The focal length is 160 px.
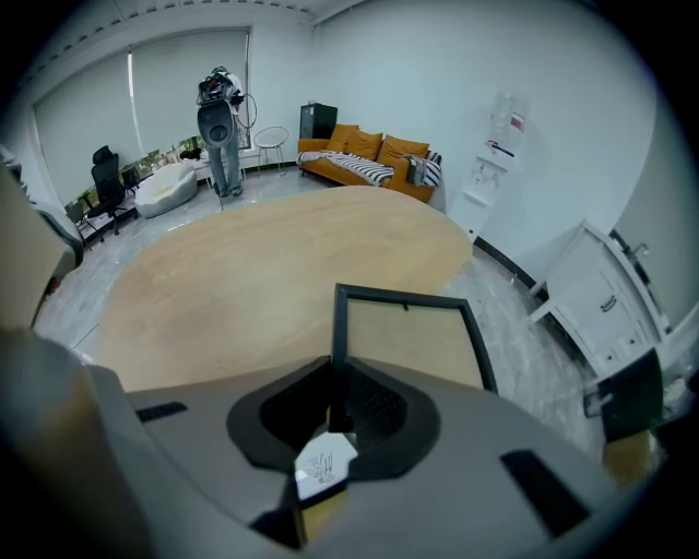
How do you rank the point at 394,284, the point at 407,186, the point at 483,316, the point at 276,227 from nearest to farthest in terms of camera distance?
the point at 394,284, the point at 276,227, the point at 483,316, the point at 407,186

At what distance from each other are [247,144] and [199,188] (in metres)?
1.07

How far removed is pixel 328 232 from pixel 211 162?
1925 mm

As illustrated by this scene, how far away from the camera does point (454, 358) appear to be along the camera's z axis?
0.385 feet

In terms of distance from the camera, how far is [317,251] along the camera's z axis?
303 mm

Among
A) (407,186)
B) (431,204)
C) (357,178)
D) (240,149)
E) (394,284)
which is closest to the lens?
(394,284)

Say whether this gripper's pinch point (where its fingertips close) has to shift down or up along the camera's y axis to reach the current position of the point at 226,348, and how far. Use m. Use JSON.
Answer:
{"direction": "down", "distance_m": 0.031}

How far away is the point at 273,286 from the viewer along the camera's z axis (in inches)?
9.42

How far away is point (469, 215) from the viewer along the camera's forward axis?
1.03 m

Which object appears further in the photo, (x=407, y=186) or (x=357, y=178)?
(x=357, y=178)

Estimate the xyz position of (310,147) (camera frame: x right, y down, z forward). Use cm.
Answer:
(-41.3, -176.8, 185.5)

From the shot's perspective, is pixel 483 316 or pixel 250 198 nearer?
pixel 483 316

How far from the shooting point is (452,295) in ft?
2.80

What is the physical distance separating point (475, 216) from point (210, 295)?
1.52m

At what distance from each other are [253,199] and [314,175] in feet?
3.53

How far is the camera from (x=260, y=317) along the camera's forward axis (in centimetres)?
20.3

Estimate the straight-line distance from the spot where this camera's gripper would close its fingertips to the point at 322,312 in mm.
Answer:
114

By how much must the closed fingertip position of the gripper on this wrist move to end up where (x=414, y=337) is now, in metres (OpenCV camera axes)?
(0.066, -0.005, 0.017)

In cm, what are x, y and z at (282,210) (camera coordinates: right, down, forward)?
(-15.7, -18.3, 40.5)

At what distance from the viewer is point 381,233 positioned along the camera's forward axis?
1.229 ft

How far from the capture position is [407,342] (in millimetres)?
121

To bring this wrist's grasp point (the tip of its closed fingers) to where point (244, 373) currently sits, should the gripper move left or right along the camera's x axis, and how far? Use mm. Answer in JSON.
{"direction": "left", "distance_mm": 101}

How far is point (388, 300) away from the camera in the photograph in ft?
0.45

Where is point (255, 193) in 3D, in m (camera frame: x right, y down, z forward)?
(-0.988, -0.980, 1.639)

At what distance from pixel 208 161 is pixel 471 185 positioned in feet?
10.39

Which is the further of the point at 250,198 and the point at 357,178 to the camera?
the point at 250,198

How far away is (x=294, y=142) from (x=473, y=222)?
9.381 ft
